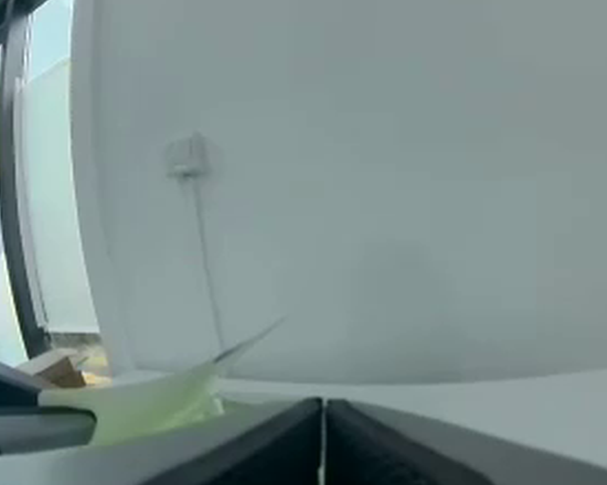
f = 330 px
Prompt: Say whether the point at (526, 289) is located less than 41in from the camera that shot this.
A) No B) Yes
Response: B

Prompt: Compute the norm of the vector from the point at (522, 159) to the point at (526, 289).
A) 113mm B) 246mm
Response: B

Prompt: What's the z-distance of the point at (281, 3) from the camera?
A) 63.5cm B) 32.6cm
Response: A

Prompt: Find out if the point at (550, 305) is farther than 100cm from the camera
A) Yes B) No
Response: B

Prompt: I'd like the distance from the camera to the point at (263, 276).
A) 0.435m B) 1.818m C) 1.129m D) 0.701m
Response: D

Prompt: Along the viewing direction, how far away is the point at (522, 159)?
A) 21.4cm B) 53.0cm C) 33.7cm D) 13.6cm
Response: B

